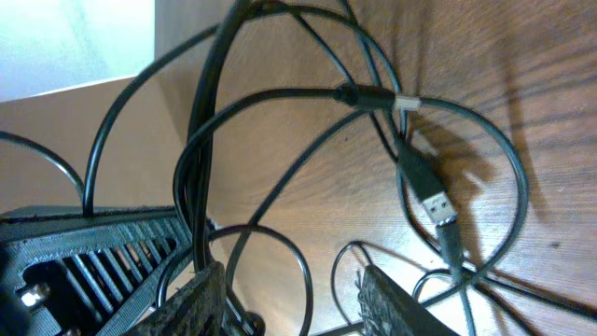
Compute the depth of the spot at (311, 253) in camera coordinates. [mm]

Roughly 350mm.

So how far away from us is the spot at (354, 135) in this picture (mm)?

About 219mm from the camera.

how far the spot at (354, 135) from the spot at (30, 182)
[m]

Best guess: 0.82m.

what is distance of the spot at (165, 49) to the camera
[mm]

Around 620mm.

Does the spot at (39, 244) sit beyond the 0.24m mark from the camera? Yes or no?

No

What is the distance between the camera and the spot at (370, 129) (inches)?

About 8in from the camera.

